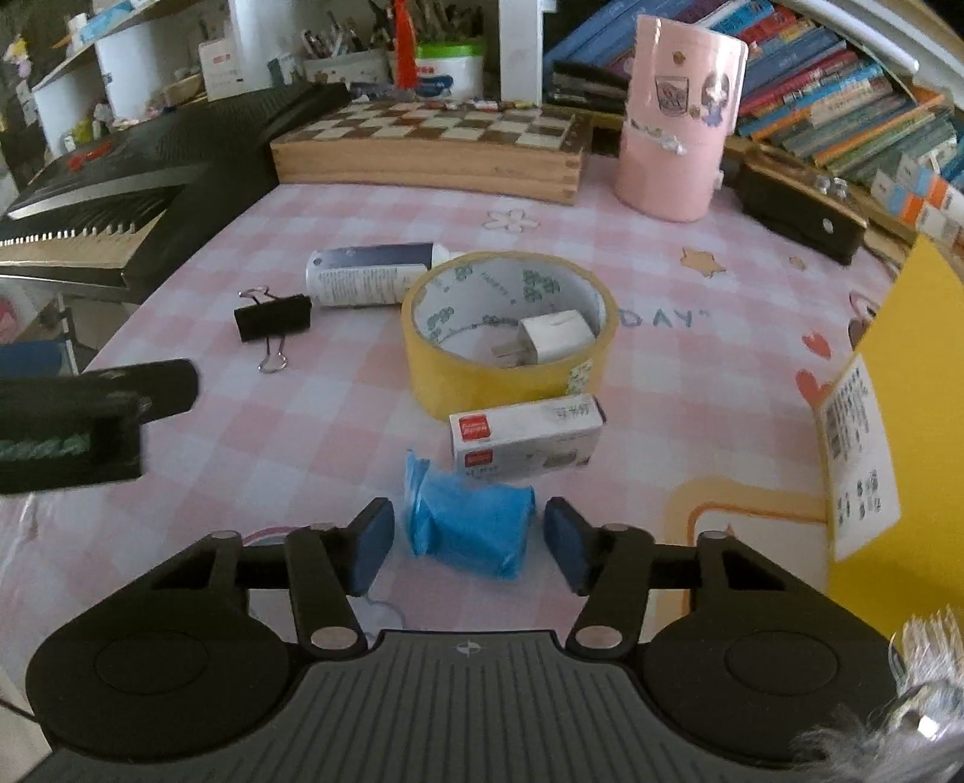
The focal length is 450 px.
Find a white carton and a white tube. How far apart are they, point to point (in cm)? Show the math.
White carton: at (525, 435), depth ≈ 15.7 cm
White tube: at (373, 274), depth ≈ 23.1 cm
Gap in the image plane ≈ 10.5 cm
Depth gap = 23.1 - 15.7 = 7.4 cm
Straight-line distance = √(gap in the image plane² + depth gap²) = √(10.5² + 7.4²) = 12.8 cm
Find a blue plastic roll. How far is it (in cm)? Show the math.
Pixel: (467, 524)
Edge pixels: (403, 501), (527, 538)
Size in the image = √((527 - 403)² + (538 - 501)²) = 129 px
Physical size ≈ 4.4 cm
Distance = focal length × physical size / size in the image = 450 × 4.4 / 129 = 15.3 cm
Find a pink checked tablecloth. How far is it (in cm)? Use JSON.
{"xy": [337, 199], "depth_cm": 34.9}
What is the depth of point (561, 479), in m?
0.178
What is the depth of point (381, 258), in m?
0.230
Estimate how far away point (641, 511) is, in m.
0.167
